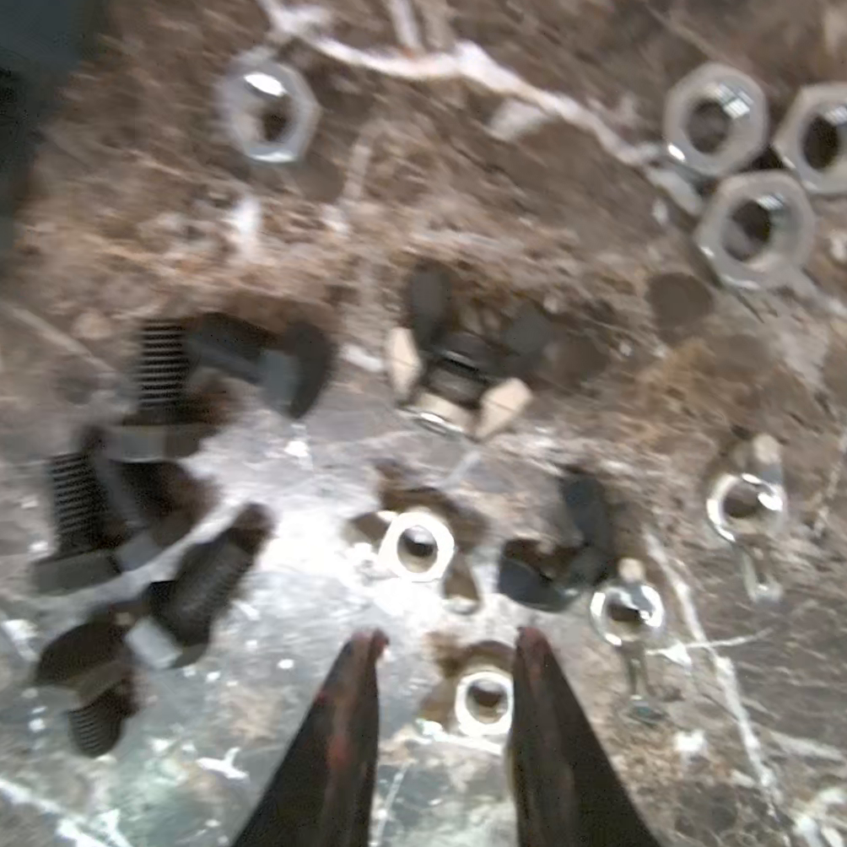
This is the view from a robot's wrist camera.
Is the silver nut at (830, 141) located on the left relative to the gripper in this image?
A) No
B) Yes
A
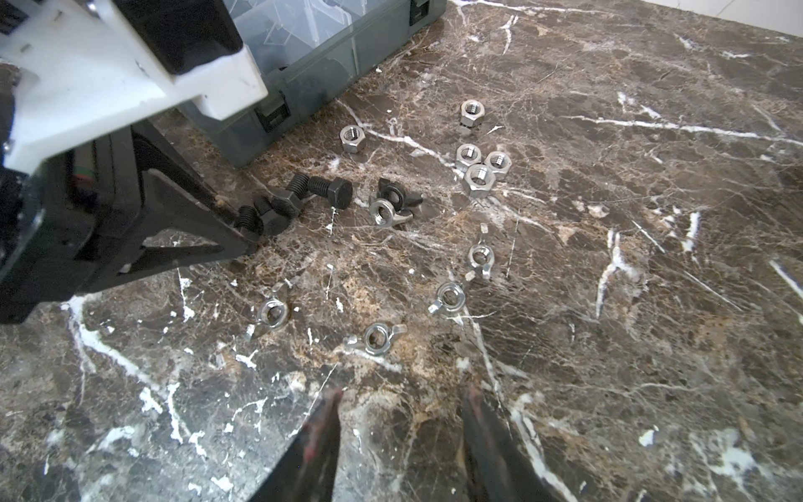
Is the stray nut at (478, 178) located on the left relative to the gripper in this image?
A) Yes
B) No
B
